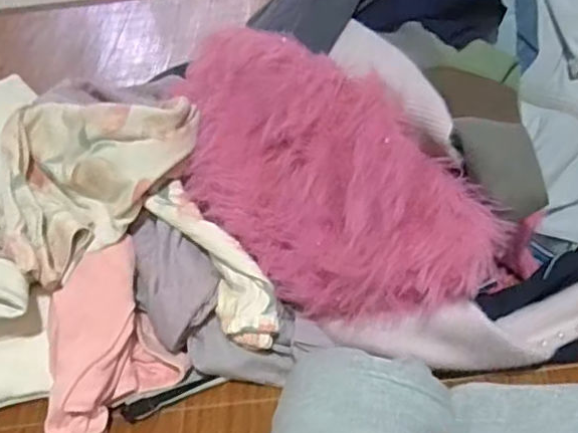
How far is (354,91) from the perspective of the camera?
1.896ft

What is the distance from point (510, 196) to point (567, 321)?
5.67 inches

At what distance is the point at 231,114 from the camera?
25.64 inches

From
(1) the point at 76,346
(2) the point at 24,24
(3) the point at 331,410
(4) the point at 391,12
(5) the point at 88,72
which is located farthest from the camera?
(2) the point at 24,24

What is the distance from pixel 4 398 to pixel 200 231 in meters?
0.260

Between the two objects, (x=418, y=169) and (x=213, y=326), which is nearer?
(x=418, y=169)

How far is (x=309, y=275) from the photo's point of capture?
0.594 meters

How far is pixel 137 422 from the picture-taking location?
61.5 cm

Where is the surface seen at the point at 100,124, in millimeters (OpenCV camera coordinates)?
(-187, -90, 655)

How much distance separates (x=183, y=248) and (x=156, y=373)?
5.23 inches

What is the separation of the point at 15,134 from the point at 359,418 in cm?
47.0

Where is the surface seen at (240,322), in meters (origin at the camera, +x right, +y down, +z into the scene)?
(-0.045, 0.102, 0.596)

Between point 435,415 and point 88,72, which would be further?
point 88,72

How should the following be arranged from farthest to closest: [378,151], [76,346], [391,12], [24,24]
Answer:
1. [24,24]
2. [391,12]
3. [76,346]
4. [378,151]

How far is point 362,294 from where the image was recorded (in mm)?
567

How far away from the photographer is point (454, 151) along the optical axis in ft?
1.994

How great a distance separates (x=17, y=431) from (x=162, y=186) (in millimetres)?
285

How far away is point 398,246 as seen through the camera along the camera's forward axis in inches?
21.94

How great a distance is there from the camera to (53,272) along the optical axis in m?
0.631

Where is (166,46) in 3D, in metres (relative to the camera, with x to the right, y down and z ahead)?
(-0.254, -0.353, 1.386)

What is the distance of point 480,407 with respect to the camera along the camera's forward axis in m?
0.539

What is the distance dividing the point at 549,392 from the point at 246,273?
0.982ft

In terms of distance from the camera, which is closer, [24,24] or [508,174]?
[508,174]
